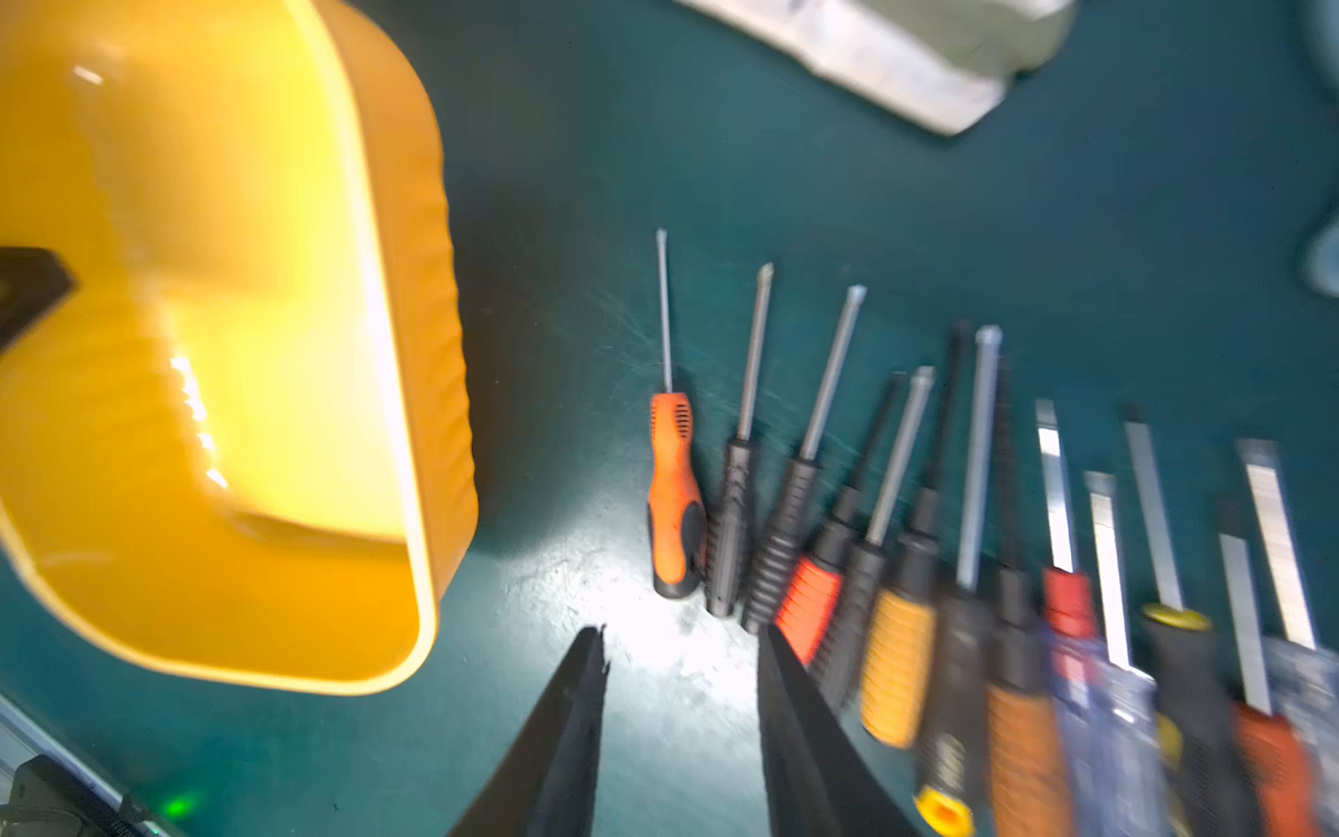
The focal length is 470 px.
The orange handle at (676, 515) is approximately 2.3 centimetres in width.
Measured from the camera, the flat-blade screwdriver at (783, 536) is 20.0 centimetres away.
